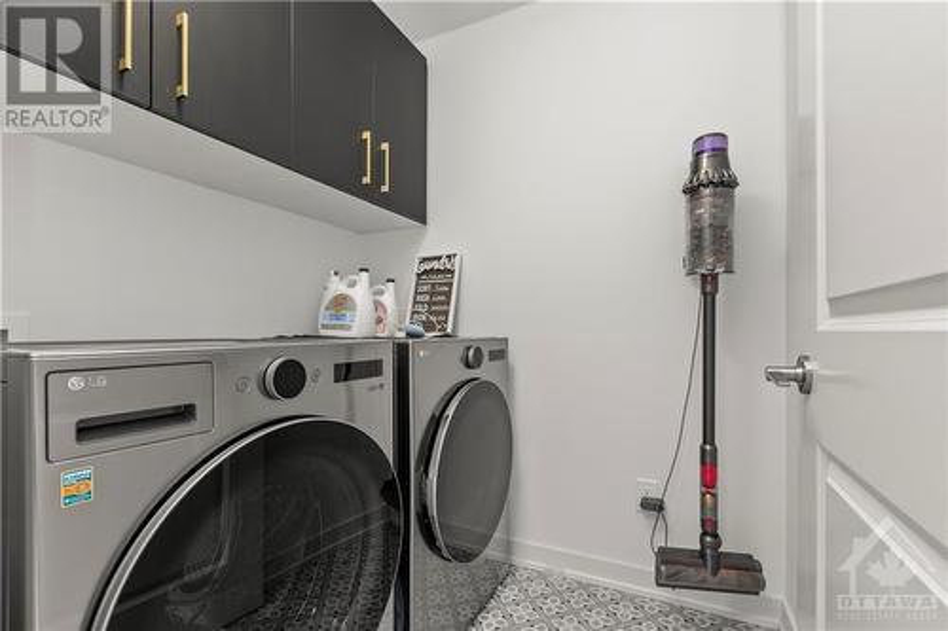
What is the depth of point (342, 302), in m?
1.562
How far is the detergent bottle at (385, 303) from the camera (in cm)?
168.4
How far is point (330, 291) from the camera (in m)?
1.604
